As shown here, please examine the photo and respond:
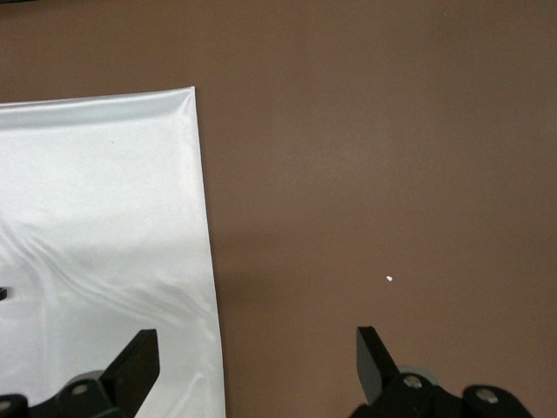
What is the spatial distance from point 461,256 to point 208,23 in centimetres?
58.7

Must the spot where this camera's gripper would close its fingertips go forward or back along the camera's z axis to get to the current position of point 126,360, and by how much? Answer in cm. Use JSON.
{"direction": "back", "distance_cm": 4.3}

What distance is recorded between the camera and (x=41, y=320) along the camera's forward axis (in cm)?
58.5

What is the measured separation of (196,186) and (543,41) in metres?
0.63

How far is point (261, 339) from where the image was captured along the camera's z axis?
0.59 metres

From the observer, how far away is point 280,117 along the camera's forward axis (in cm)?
57.0

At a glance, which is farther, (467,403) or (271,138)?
(271,138)

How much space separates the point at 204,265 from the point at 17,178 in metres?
0.35

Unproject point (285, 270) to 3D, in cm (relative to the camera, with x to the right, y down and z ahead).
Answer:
(0.9, 10.3, 58.1)

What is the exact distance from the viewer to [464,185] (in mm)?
572

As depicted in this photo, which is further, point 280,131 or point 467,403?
point 280,131

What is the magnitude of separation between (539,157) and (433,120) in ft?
0.63

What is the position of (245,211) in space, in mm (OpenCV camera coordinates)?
(-59, 1, 577)

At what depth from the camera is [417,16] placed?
1.839ft

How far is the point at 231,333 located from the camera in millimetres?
586

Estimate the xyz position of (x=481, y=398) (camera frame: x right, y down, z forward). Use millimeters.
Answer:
(57, 53, 94)

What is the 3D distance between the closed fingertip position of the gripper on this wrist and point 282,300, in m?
0.43

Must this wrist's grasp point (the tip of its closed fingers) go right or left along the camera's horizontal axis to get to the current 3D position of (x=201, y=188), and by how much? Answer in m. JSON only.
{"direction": "left", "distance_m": 0.124}

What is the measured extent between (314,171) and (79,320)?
48.5 centimetres

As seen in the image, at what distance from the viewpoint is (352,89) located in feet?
1.86

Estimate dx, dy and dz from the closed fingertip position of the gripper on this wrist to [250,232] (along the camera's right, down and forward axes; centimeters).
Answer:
(-4.1, -2.3, 41.5)

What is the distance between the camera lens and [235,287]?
58.2cm

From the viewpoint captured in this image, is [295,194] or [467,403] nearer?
[467,403]

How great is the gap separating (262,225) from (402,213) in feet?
0.79

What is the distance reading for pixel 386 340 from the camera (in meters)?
0.58
